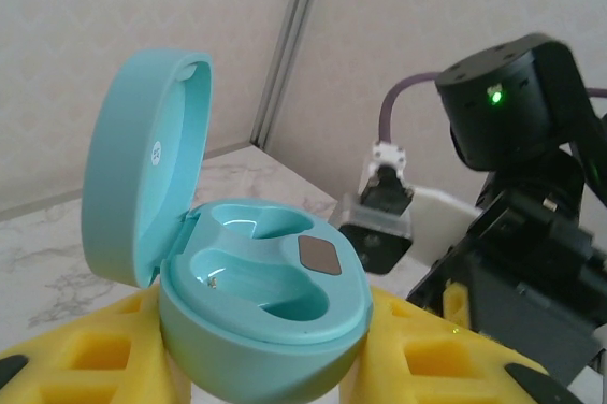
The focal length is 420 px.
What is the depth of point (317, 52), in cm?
83.4
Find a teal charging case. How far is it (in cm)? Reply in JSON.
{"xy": [257, 334], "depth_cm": 6.0}
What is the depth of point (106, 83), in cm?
59.3
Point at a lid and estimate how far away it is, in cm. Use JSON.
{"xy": [147, 146], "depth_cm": 6.5}
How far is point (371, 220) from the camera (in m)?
0.221
